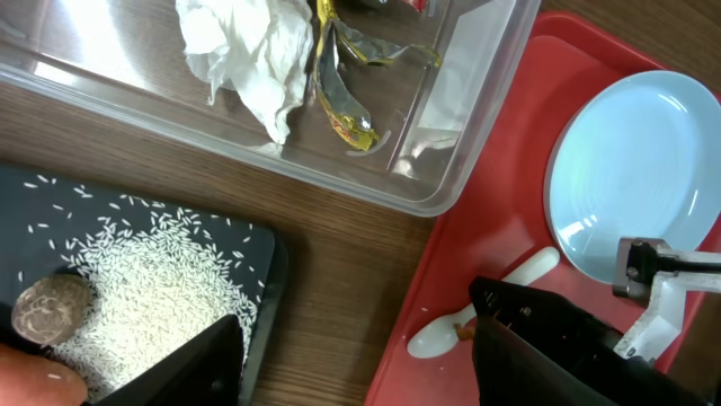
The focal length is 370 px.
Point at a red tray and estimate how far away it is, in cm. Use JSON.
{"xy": [491, 231], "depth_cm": 31.3}
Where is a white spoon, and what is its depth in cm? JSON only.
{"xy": [434, 340], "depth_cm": 31.6}
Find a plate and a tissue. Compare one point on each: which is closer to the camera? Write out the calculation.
Plate: at (634, 185), depth ≈ 33.1 cm
Tissue: at (246, 35), depth ≈ 22.1 cm
Depths: 22.1 < 33.1
Answer: tissue
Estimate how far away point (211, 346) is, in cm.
7.6
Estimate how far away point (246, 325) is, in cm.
27.3
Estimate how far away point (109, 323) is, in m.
0.254
